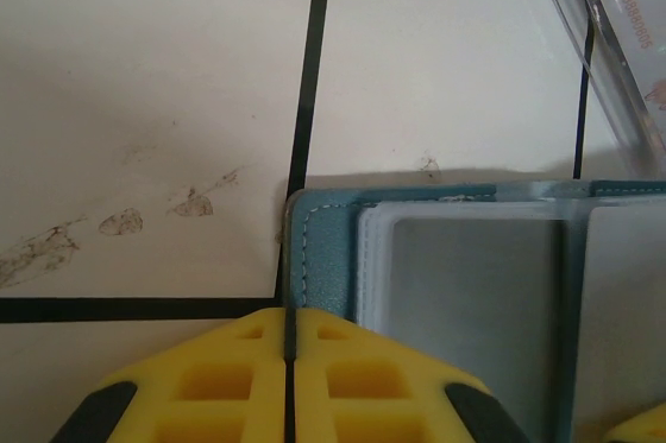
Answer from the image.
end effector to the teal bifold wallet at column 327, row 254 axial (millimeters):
9
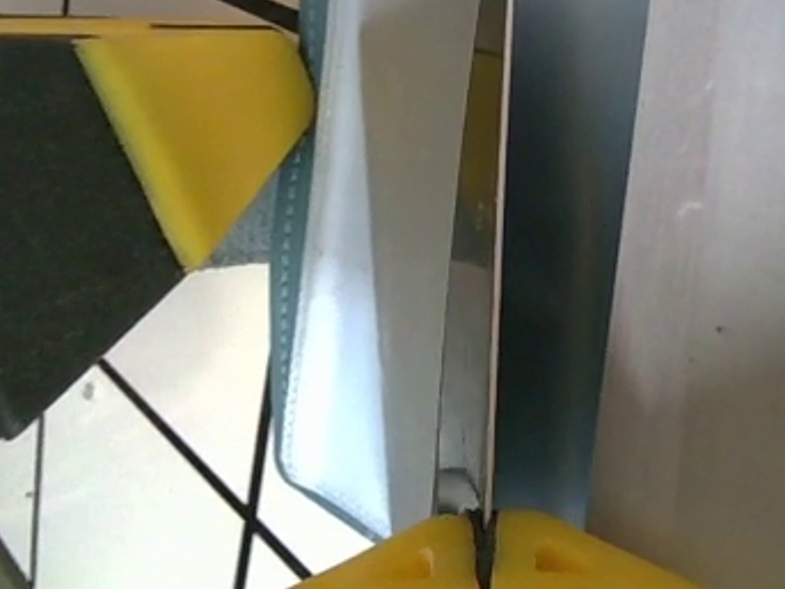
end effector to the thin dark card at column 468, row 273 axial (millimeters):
29
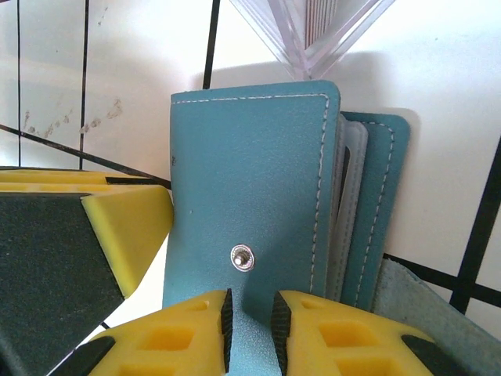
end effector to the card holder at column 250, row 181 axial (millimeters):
17
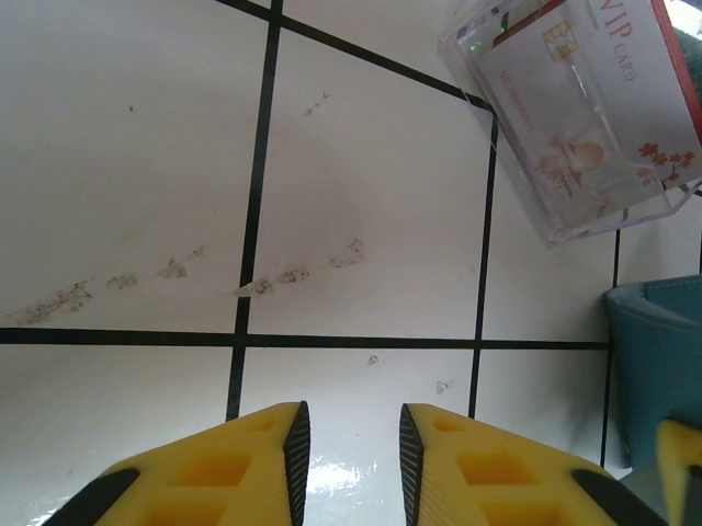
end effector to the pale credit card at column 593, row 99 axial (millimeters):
103
